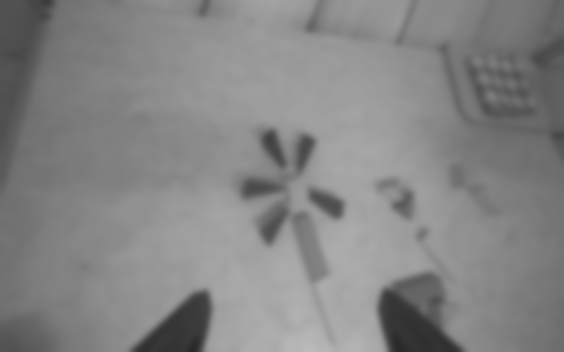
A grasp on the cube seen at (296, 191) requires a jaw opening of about 3.6 cm.
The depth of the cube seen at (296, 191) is 30.6 cm.
